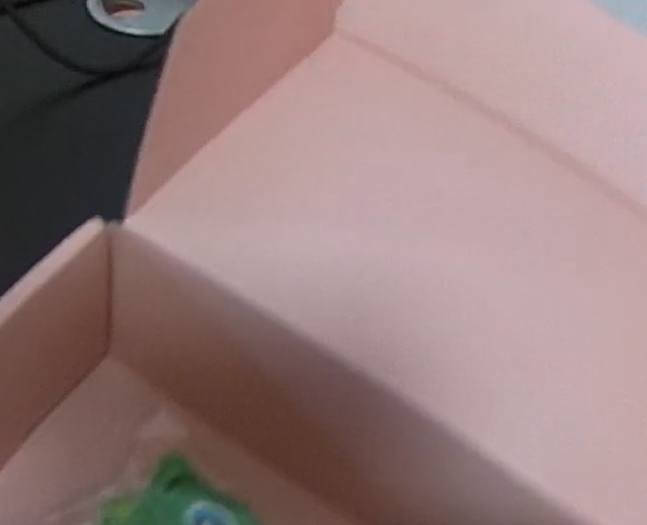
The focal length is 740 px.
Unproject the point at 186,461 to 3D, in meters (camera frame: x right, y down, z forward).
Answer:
(-0.036, 0.052, 0.184)

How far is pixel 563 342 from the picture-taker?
0.187 meters

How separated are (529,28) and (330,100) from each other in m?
0.072

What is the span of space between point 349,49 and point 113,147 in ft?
0.354

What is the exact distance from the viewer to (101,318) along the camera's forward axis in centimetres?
19.8

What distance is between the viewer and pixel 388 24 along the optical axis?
0.237 metres

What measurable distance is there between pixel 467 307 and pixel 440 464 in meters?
0.041

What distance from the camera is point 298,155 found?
0.203 m

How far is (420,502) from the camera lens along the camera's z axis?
0.602ft

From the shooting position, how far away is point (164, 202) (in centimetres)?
18.4

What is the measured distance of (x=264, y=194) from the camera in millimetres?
192

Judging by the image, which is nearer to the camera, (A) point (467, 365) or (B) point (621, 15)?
(A) point (467, 365)

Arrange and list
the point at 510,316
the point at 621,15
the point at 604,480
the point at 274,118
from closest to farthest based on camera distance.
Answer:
the point at 604,480 → the point at 510,316 → the point at 274,118 → the point at 621,15

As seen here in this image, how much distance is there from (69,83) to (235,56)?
15.2 centimetres

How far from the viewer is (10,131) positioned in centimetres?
27.9

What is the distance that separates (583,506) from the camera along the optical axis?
0.527 ft

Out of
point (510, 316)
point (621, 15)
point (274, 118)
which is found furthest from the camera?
point (621, 15)

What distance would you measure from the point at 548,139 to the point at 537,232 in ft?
0.130

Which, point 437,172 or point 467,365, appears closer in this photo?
point 467,365

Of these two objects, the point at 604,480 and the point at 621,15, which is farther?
the point at 621,15

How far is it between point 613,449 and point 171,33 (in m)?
0.280

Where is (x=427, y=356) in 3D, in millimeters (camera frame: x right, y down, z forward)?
(25, 22, 175)

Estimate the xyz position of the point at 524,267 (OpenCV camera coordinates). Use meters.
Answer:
(0.055, 0.000, 0.198)
